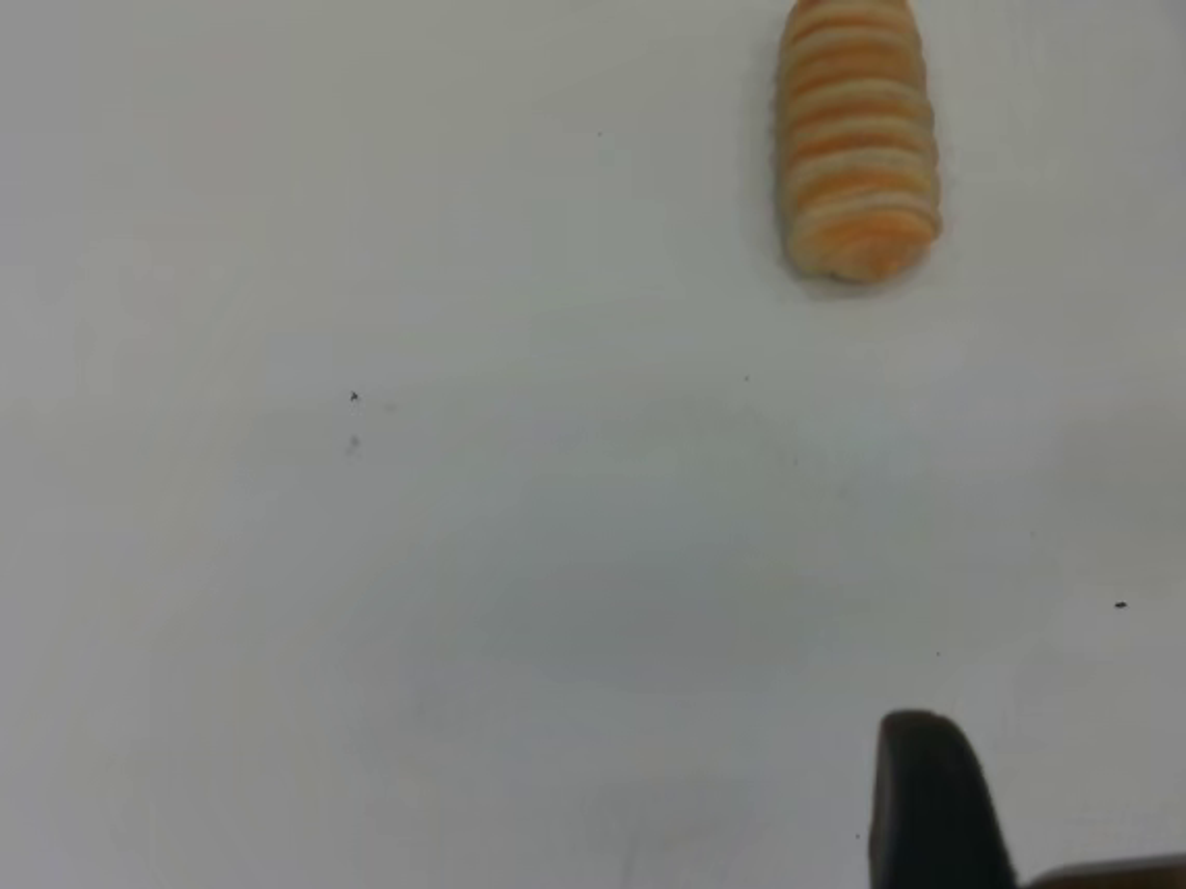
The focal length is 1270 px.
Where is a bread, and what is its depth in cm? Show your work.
Position in the image: (860, 192)
Endpoints: (779, 144), (930, 136)
Apparent span = √((930 − 779)² + (144 − 136)²) = 151 px
Actual span ≈ 6.1 cm
Distance = focal length × actual span ÷ apparent span = 1270 × 6.1 ÷ 151 = 51.3 cm
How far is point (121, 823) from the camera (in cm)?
42.4
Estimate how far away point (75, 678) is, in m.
0.446
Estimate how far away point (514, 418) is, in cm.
49.4
